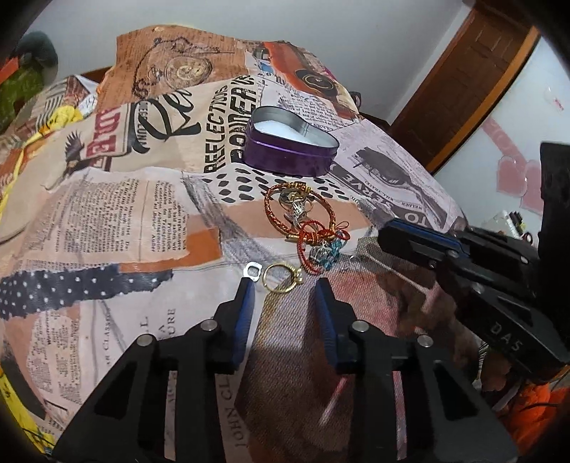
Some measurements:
(1) In this image, is the jewelry near (295,272) narrower than 1cm?
A) No B) Yes
Solution: A
(2) How long would a straight line from the jewelry near (295,272) to the newspaper-print cloth near (137,243) be?
A) 11.0cm B) 16.2cm
Solution: A
(3) Tell me the distance from the viewpoint to the newspaper-print cloth near (137,243).
A) 12.6cm B) 6.3cm
Solution: A
